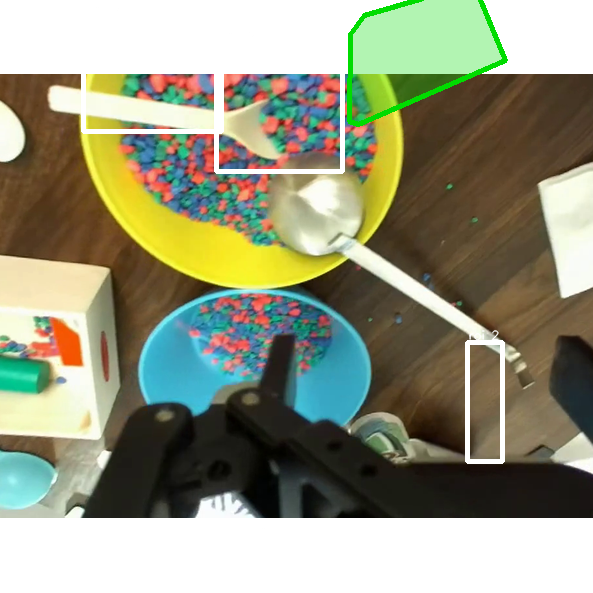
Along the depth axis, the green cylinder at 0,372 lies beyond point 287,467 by 12.5 inches.
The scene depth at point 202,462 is 4.4 inches.
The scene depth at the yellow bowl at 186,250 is 12.5 inches.
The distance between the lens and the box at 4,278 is 14.0 inches.
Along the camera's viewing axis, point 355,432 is 18.9 inches out.
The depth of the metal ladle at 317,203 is 11.4 inches.
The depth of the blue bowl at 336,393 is 16.1 inches.
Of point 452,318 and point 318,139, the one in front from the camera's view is point 318,139.
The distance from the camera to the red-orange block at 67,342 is 15.2 inches.
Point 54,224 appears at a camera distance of 14.3 inches.
